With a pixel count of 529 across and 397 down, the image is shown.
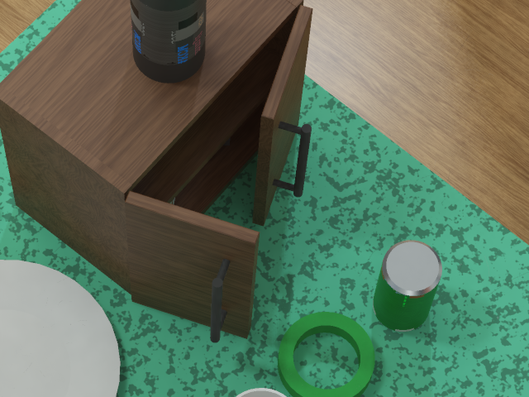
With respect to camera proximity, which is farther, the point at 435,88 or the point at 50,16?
the point at 435,88

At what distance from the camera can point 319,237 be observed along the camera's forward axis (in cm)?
219.2

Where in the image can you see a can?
[407,285]

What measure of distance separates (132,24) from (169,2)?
10.0cm

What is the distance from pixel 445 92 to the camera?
10.130 feet

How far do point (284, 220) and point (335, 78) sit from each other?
3.031 ft

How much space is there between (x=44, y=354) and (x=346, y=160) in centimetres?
42.8

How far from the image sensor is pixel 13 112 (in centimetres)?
193.6

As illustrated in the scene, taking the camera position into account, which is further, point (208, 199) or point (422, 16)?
point (422, 16)

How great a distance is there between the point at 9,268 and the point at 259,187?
305 mm

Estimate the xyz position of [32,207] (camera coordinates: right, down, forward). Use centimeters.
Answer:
(-26.6, 1.0, 215.2)

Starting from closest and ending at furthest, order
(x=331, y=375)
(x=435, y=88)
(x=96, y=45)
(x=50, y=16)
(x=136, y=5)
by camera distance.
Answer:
(x=136, y=5), (x=96, y=45), (x=331, y=375), (x=50, y=16), (x=435, y=88)

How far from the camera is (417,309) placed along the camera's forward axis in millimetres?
2082

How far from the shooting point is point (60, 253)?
217.1 centimetres

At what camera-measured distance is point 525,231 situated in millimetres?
2990

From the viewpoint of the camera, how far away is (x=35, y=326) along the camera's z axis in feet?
6.984

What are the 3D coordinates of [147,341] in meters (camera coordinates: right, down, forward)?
(-0.133, 0.163, 2.131)

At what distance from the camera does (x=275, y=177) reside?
215.5 cm
